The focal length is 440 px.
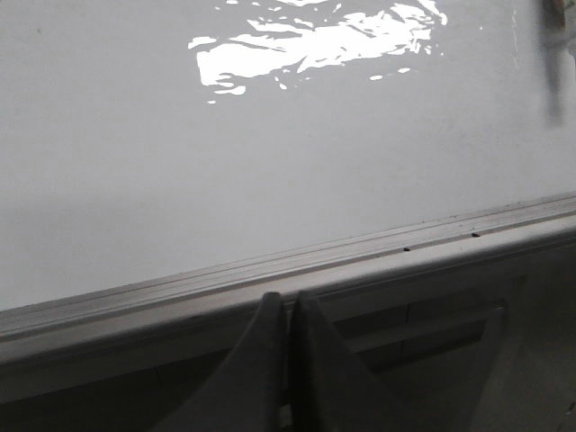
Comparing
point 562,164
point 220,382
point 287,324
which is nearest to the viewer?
point 220,382

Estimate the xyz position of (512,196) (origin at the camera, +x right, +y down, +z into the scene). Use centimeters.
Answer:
(10.3, -0.1, 20.6)

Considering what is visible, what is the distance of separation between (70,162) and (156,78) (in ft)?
0.162

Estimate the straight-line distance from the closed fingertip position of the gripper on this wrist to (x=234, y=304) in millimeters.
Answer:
64

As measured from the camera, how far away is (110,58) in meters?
0.189

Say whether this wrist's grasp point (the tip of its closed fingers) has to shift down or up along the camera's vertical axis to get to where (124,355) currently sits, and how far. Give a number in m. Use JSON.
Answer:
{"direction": "down", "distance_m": 0.025}

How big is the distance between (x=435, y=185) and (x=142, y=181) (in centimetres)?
12.8

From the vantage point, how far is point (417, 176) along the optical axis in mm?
202

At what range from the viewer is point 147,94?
189 mm

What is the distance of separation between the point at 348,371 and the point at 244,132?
5.24 inches

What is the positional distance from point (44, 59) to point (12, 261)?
83mm

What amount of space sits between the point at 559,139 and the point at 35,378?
0.805 feet

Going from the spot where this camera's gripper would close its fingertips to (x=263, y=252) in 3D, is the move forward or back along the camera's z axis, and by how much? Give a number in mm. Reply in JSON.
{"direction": "forward", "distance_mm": 69}

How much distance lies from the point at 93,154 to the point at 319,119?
0.097 m

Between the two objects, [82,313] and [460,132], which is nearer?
[82,313]

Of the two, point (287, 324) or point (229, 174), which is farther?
point (229, 174)

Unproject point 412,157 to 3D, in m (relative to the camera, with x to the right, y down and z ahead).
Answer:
(0.057, -0.018, 0.203)

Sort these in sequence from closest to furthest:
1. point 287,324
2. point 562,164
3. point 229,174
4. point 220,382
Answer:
point 220,382, point 287,324, point 229,174, point 562,164

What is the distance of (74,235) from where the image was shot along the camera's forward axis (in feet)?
0.583

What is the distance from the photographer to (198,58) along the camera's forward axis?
19.5 centimetres

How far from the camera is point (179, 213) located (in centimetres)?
18.5

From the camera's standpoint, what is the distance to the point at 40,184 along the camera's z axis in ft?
0.586

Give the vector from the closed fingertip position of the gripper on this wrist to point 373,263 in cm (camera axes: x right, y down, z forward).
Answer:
(3.7, -0.5, 7.2)

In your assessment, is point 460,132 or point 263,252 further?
point 460,132

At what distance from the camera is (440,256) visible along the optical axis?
0.629ft

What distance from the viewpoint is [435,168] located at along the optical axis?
0.204 metres

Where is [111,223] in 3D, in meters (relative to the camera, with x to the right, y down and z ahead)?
(-0.072, 0.010, 0.180)
